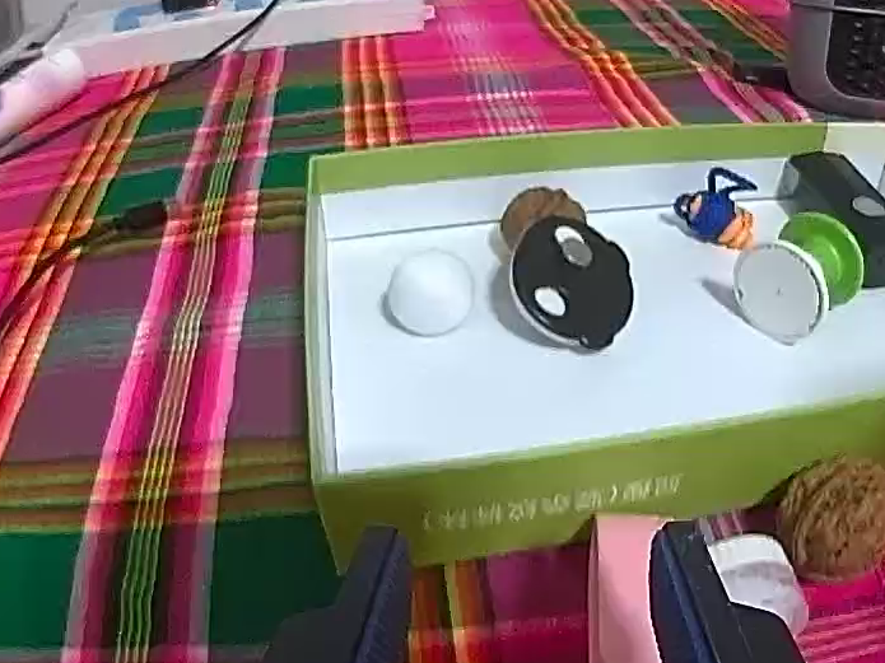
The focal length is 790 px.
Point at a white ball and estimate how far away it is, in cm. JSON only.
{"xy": [433, 288], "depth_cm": 22.8}
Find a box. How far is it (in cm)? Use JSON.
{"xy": [467, 420], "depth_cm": 21.3}
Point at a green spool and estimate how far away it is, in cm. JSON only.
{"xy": [821, 236], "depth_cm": 24.1}
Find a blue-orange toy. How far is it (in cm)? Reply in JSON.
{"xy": [708, 213], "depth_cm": 27.3}
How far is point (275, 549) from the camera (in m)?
0.181
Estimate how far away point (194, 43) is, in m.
0.430
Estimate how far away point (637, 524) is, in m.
0.167
